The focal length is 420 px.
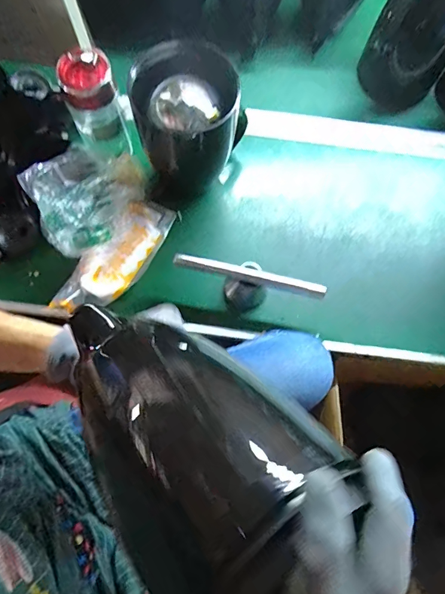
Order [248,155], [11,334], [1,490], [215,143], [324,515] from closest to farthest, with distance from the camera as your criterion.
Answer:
1. [324,515]
2. [11,334]
3. [1,490]
4. [215,143]
5. [248,155]

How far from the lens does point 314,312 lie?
0.612 m

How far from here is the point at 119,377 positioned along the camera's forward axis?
325 mm

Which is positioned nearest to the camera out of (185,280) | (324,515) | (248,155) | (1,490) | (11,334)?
(324,515)

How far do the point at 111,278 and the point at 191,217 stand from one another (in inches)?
6.18

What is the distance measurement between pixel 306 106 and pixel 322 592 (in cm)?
80.4

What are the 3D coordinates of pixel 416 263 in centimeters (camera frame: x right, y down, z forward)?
(29.3, -5.0, 63.5)

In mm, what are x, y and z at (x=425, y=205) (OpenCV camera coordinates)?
(318, -144, 659)

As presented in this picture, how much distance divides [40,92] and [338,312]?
1.931 feet

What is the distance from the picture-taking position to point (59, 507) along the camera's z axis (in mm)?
436

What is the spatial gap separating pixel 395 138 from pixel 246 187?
10.90 inches

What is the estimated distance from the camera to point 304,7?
68.8 cm

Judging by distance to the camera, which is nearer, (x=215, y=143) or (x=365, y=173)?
(x=215, y=143)

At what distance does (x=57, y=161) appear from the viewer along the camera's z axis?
1.754 feet

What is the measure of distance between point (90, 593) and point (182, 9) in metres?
0.896

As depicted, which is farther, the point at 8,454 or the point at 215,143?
the point at 215,143

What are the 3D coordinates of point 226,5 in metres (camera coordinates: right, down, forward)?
(0.008, -0.511, 0.738)

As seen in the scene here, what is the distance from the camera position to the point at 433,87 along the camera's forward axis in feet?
2.265

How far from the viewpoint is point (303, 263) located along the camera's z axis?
2.079 ft

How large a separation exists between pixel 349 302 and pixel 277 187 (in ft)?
0.691

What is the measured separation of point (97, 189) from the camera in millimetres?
540

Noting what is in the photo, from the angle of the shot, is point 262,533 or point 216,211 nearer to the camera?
point 262,533

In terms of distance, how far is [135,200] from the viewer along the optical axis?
0.571 m
